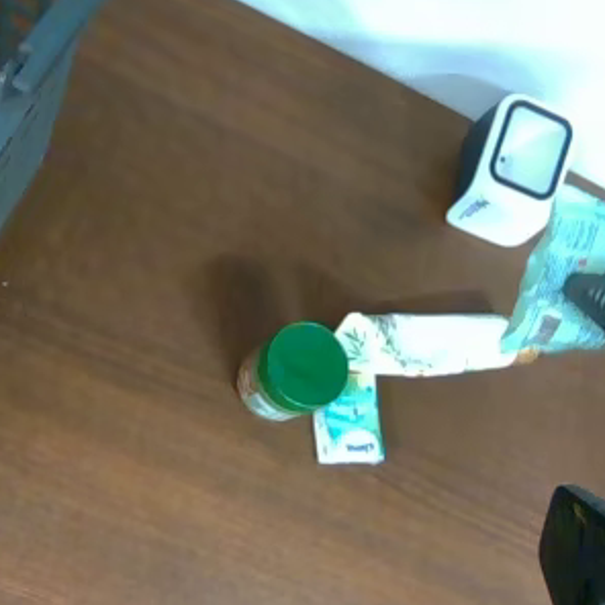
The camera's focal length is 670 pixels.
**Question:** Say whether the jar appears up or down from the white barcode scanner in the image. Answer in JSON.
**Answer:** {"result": "down"}

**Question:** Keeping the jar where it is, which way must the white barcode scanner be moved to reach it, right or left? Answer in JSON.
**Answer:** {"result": "left"}

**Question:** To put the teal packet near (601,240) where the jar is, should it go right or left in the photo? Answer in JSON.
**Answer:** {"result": "left"}

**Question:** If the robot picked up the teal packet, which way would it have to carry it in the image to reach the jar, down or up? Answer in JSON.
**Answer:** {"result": "down"}

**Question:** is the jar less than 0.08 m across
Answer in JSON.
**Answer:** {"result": true}

